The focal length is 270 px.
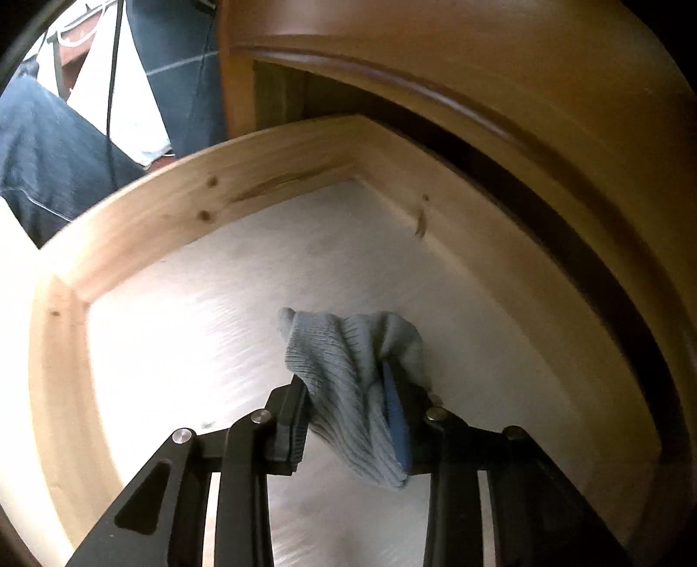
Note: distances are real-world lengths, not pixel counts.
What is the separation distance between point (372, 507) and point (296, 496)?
0.105 ft

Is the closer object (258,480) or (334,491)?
(258,480)

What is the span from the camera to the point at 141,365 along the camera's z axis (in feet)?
0.35

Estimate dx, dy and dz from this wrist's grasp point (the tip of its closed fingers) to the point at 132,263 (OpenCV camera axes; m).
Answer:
(-0.147, -0.059, 0.010)

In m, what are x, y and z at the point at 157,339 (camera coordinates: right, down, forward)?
(-0.102, 0.023, 0.117)

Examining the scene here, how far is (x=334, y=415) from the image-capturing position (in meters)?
0.09

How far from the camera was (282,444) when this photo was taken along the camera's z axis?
6.4 centimetres

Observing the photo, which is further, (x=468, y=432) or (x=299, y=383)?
(x=299, y=383)

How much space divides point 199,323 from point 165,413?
5.1 centimetres

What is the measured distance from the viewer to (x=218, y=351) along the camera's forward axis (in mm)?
118

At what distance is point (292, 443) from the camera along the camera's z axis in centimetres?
6.5

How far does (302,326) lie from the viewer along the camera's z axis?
110 mm

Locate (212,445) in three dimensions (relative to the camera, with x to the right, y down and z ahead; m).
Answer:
(-0.040, 0.044, 0.063)

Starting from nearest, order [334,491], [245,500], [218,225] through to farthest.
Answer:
1. [245,500]
2. [334,491]
3. [218,225]

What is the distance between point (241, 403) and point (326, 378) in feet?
0.14

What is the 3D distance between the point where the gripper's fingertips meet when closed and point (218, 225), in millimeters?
128

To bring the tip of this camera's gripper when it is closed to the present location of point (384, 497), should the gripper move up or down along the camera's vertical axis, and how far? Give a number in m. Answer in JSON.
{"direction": "down", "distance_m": 0.048}

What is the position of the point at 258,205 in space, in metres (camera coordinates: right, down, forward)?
(-0.063, -0.065, 0.176)

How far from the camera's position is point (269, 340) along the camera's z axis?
12.4 cm

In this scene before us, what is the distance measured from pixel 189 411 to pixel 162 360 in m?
0.03

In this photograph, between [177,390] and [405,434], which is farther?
[177,390]

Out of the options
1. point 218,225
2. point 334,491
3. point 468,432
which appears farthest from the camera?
point 218,225

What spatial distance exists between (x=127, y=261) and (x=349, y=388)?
168 mm

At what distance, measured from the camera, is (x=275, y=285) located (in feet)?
0.47

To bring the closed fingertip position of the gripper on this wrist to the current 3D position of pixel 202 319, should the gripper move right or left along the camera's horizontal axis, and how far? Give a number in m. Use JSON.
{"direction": "left", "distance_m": 0.077}

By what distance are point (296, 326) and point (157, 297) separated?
95mm

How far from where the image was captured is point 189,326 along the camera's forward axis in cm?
12.3
